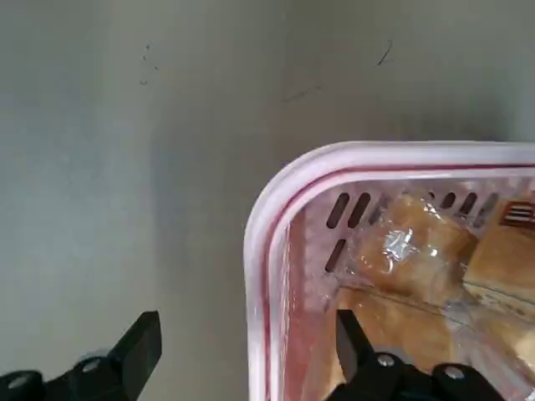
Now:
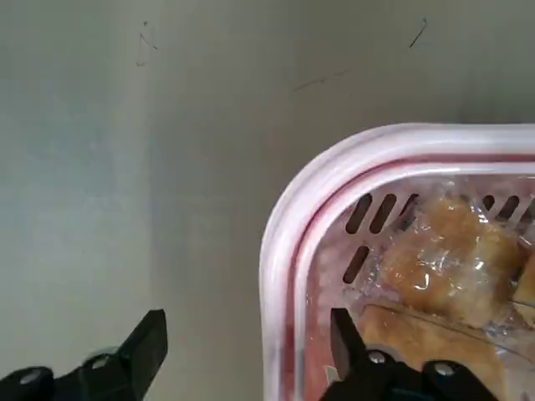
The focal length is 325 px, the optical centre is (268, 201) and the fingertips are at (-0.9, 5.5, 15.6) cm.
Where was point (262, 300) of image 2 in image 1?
[248, 284]
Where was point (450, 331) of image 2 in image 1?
[410, 307]
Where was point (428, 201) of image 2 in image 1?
[390, 199]
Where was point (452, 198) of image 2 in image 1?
[411, 196]
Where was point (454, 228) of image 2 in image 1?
[412, 221]
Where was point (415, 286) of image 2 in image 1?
[380, 271]
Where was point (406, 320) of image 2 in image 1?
[373, 300]
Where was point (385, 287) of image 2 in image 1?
[356, 273]
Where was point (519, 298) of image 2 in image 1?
[469, 279]
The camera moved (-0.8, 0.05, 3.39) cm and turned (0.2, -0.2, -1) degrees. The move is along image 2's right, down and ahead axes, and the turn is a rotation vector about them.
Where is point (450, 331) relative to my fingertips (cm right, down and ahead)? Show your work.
Same point in image 1: (410, 307)
Lens distortion: small
Corrected for the turn = (410, 307) rotated by (-0.2, 0.2, 1) degrees = (410, 311)
Parallax in x = 410 - 450 = -40 px
Pixels from centre = 410 - 268 = 142 px
Depth = (focal length × move right - pixels from centre × move ahead) / parallax = (325 × (-0.8) - 142 × 3.39) / (-40) = (-260 - 481.38) / (-40) = -741.38 / (-40) = 18.5 cm
Right of the camera ≈ 10.5 cm
Down from the camera ≈ 7.5 cm
Offset = (right, down, depth) - fingertips = (10.5, 7.5, 18.5) - (-0.9, 5.5, 15.6) = (11.4, 2.0, 2.9) cm
Is that point where the fingertips would close? no
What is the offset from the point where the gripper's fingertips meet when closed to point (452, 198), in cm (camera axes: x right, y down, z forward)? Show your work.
Same point in image 1: (411, 196)
Lens distortion: small
Corrected for the turn = (411, 196) rotated by (-0.2, 0.2, 1) degrees = (412, 200)
Parallax in x = 412 - 452 = -40 px
Pixels from centre = 412 - 268 = 144 px
Depth = (focal length × move right - pixels from centre × move ahead) / parallax = (325 × (-0.8) - 144 × 3.39) / (-40) = (-260 - 488.16) / (-40) = -748.16 / (-40) = 18.7 cm
Right of the camera = (x - centre x) × depth / focal length = (452 - 268) × 18.7 / 325 = 10.6 cm
Down from the camera = (y - centre y) × depth / focal length = (198 - 201) × 18.7 / 325 = -0.2 cm
Offset = (right, down, depth) - fingertips = (10.6, -0.2, 18.7) - (-0.9, 5.5, 15.6) = (11.5, -5.7, 3.1) cm
Is that point where the fingertips would close? no
